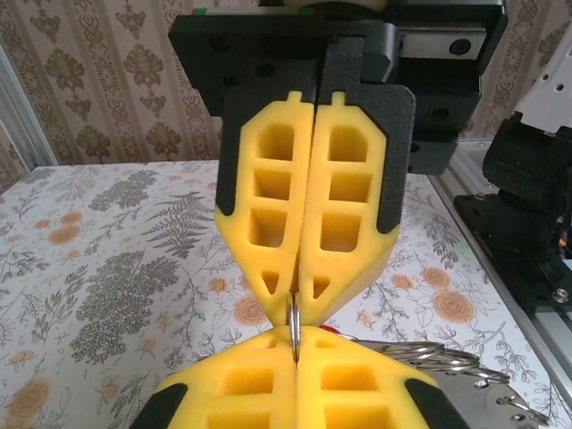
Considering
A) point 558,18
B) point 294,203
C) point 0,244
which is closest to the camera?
point 294,203

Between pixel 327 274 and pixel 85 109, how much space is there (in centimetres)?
71.8

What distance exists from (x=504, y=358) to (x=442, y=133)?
26.4 cm

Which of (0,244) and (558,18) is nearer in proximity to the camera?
(0,244)

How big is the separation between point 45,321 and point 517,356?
1.503ft

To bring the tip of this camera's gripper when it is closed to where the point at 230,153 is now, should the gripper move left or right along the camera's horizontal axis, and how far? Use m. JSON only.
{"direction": "left", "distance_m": 0.019}

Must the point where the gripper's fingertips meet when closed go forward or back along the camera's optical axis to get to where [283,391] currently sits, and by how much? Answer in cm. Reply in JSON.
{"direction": "back", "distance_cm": 3.2}

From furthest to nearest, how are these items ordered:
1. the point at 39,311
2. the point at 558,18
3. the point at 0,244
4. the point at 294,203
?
the point at 558,18, the point at 0,244, the point at 39,311, the point at 294,203

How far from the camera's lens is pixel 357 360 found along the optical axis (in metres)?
0.071

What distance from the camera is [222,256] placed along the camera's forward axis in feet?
1.404

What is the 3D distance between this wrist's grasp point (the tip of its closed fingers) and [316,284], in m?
0.017

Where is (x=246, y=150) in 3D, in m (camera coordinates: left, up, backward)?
(0.012, 0.018, -0.098)

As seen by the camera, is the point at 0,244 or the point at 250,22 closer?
the point at 250,22

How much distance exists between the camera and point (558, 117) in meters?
0.305

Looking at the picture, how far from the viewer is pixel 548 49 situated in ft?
1.889

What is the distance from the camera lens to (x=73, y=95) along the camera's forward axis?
0.636 m

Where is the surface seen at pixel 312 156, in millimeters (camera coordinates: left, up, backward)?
(-6, 16, -94)

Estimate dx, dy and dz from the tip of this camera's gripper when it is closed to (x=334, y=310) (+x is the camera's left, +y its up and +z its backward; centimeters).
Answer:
(-1.1, 0.8, -0.3)

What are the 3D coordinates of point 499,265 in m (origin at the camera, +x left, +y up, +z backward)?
(-0.233, -0.056, -0.383)

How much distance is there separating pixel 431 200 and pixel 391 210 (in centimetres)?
45.0

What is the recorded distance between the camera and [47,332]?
34.6cm

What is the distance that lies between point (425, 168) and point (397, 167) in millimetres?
63

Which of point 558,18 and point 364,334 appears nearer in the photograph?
point 364,334

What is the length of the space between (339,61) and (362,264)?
0.183 feet

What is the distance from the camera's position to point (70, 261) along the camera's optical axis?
0.434m

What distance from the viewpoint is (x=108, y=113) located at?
654 millimetres

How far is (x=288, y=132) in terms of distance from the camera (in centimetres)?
9.8
